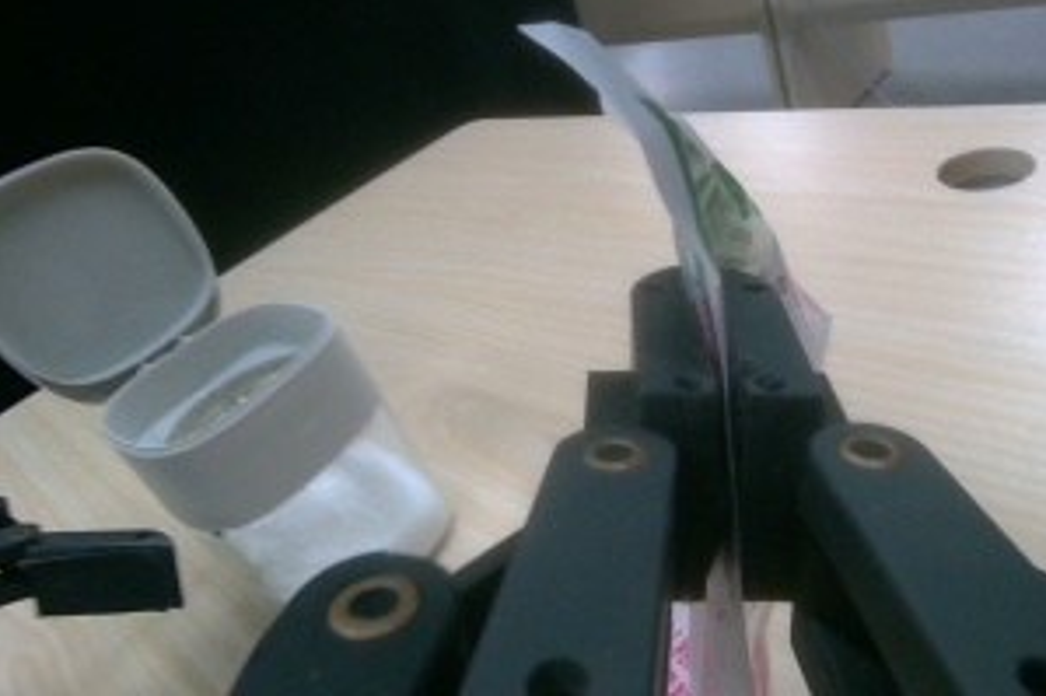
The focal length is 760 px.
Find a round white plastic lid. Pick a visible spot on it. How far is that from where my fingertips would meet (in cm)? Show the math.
Where the fingertips would meet: pixel (685, 320), depth: about 11.2 cm
Round white plastic lid: pixel (68, 253), depth: about 26.5 cm
Ahead = object depth - fingertip depth = 26.5 - 11.2 = 15.3 cm
Right of the fingertips: about -20.4 cm
Down from the fingertips: about -1.4 cm
Total distance = sqrt(ahead^2 + right^2 + down^2) = sqrt(15.3^2 + (-20.4)^2 + (-1.4)^2) = 25.5 cm
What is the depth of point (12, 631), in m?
0.338
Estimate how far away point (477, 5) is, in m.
1.317
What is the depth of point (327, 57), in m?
1.143
